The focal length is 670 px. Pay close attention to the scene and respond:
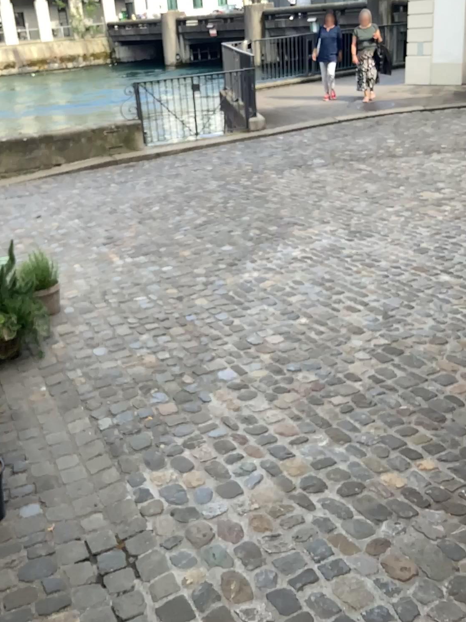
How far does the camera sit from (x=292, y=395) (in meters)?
3.07

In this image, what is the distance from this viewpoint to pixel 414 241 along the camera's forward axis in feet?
16.4

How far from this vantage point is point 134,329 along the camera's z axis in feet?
13.0

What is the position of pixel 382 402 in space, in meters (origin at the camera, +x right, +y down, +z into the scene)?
(0.65, 0.40, 2.95)

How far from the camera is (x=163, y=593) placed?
2.02 meters

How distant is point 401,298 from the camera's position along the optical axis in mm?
4041

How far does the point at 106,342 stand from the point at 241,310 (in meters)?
0.84

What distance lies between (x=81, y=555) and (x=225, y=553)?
48 centimetres

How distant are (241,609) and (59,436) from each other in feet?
4.31

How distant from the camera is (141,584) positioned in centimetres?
206

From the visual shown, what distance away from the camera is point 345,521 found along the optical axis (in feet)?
7.35

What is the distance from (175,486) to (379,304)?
1965 mm

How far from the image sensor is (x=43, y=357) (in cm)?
379

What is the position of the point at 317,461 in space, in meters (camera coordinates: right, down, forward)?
(0.32, 0.57, 2.57)

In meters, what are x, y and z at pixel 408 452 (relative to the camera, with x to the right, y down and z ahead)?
(0.67, 0.54, 2.58)

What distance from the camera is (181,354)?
11.8 ft

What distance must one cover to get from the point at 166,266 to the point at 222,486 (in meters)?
2.70
